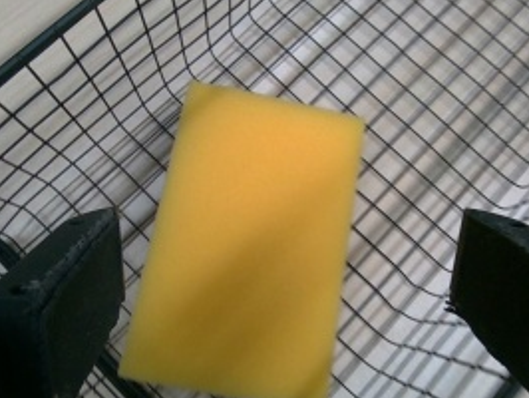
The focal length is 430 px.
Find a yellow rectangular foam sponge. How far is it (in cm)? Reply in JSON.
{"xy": [247, 249], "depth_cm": 14.7}
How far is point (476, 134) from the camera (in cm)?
19.7
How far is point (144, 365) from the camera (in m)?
0.138
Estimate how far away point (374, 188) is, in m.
0.190
